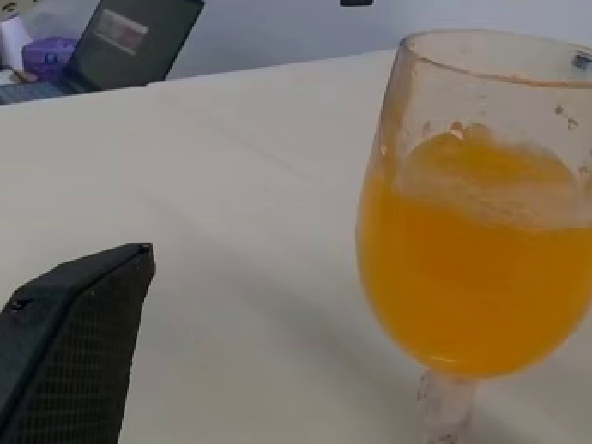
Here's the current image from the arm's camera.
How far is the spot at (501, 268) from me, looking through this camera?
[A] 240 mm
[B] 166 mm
B
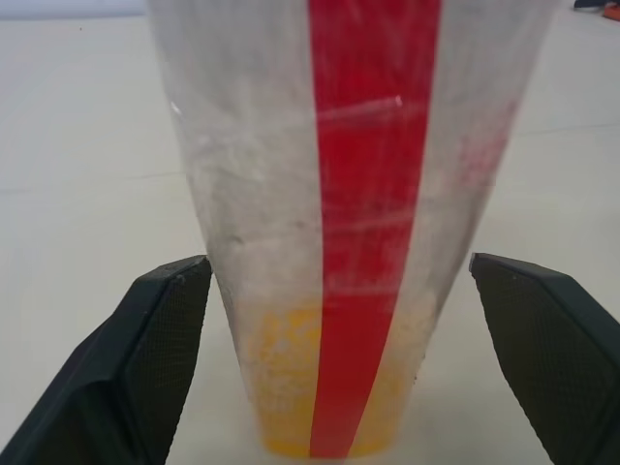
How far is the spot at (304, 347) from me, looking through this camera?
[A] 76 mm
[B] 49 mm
A
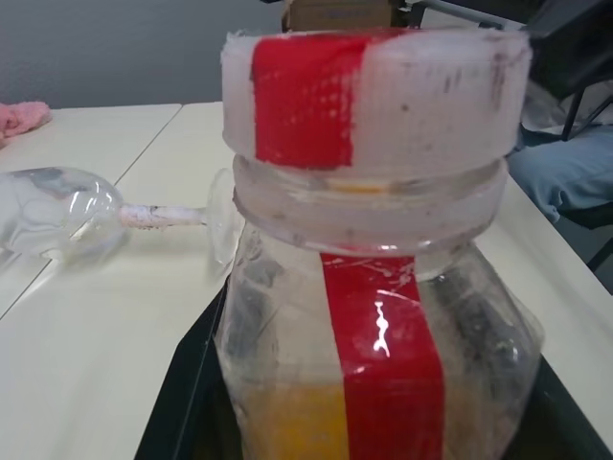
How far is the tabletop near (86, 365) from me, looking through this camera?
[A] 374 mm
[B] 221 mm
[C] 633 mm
B
